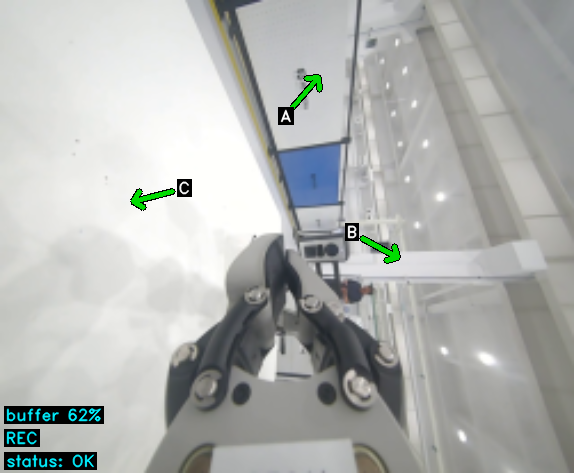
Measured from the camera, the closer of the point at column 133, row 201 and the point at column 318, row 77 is the point at column 133, row 201.
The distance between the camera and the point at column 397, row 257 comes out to 3.42m.
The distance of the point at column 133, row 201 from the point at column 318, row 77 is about 2.33m.
